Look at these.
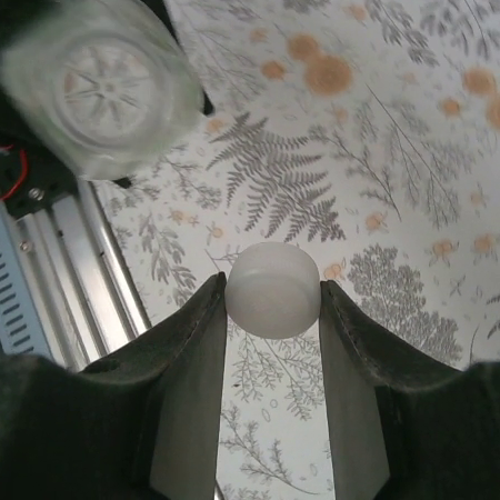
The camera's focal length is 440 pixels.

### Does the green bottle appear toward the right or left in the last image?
left

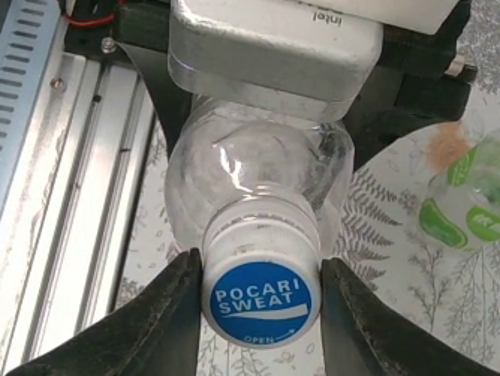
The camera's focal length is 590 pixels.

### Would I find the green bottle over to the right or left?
right

